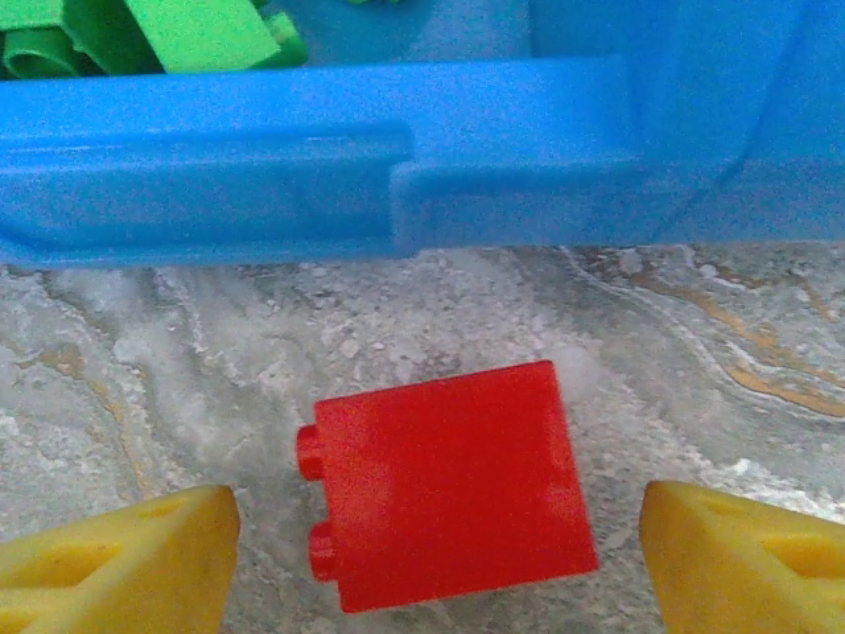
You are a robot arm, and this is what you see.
Would the green legos @ (197, 35) mostly fit inside a crop of the image's left half?

Yes

If you push the green legos @ (197, 35) toward the centre of the photo, on which side of it are you, left or right?

Left

If the camera panned right, would the blue tray @ (264, 173)'s distance from the centre of the view grow?

Yes

